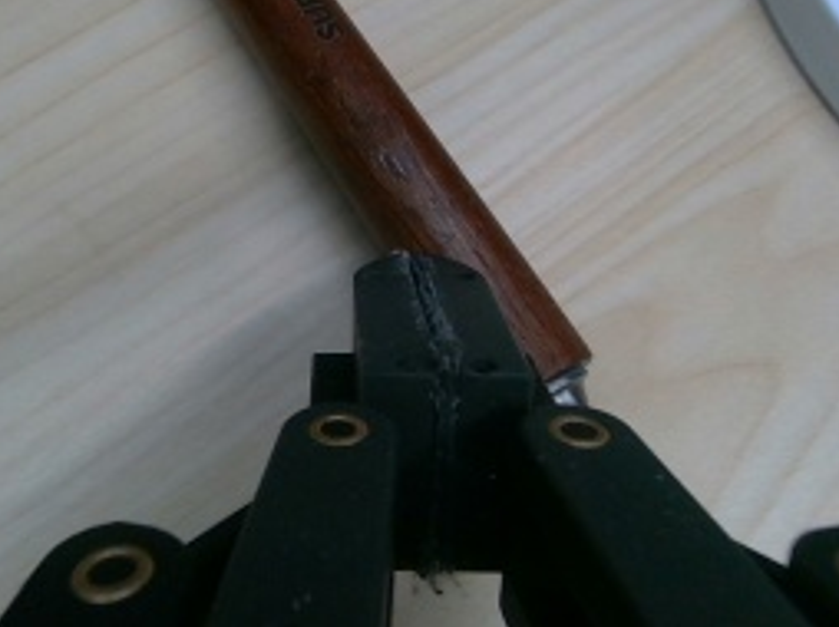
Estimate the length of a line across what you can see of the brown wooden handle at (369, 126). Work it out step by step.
Actual span ≈ 1.5 cm
Opposite edges: (324, 159), (407, 99)
Span in the image = √((407 − 324)² + (159 − 99)²) = 102 px
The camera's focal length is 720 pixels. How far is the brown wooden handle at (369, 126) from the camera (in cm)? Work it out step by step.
Distance = focal length × actual span / span in the image = 720 × 1.5 / 102 = 10.6 cm
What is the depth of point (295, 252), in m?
0.126
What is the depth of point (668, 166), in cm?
13.8
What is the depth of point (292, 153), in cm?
13.4
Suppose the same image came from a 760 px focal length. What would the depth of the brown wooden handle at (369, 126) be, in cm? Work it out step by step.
Distance = focal length × actual span / span in the image = 760 × 1.5 / 102 = 11.2 cm
